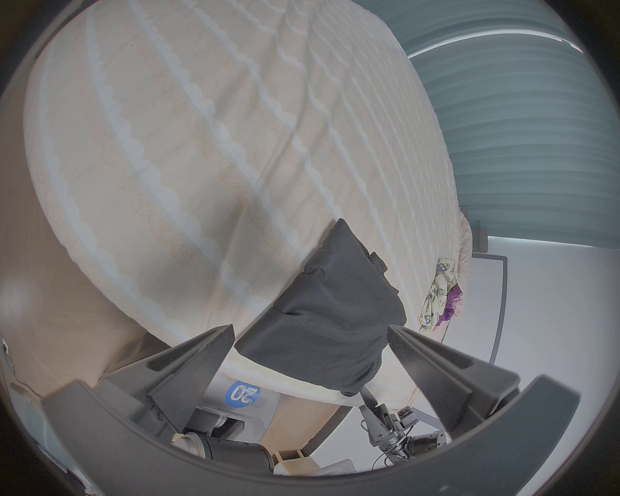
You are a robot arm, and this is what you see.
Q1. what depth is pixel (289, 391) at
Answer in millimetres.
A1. About 201 millimetres.

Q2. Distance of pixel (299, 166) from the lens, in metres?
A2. About 0.177 metres.

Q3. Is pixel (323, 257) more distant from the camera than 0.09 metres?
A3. Yes.

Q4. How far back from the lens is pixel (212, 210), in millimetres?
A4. About 130 millimetres.

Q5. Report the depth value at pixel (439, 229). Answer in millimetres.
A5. About 577 millimetres.

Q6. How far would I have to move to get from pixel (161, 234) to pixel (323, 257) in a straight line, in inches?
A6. About 6.1 inches.

